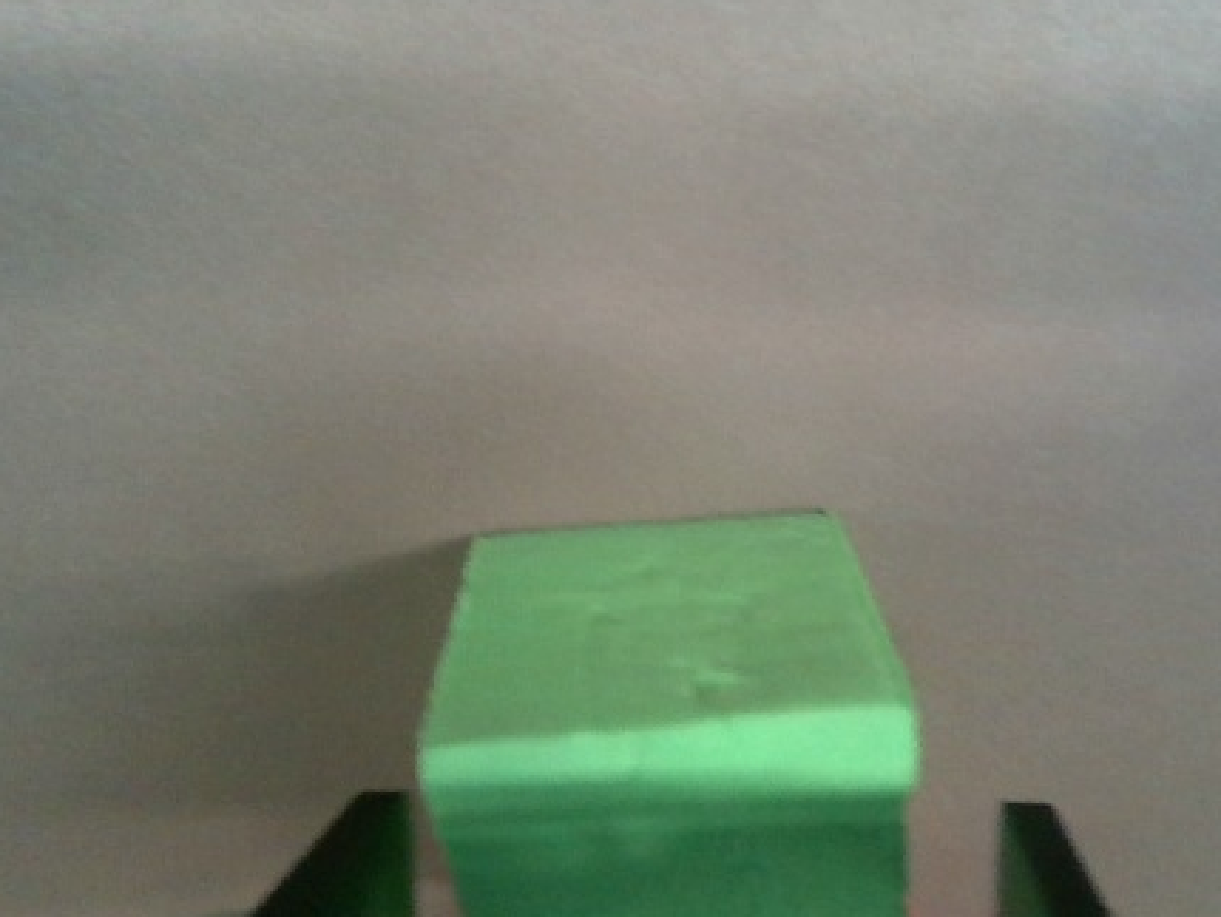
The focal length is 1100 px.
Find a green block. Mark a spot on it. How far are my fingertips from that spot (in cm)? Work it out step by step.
Where the fingertips would meet: pixel (706, 868), depth ≈ 16.4 cm
Green block: pixel (668, 750), depth ≈ 12.2 cm
Ahead = object depth - fingertip depth = 12.2 - 16.4 = -4.2 cm
Right of the fingertips ≈ -0.1 cm
Down from the fingertips ≈ -2.9 cm
Straight-line distance = √(ahead² + right² + down²) = √((-4.2)² + (-0.1)² + (-2.9)²) = 5.1 cm
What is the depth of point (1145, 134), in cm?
17.1
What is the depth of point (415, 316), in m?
0.165
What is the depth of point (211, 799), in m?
0.187
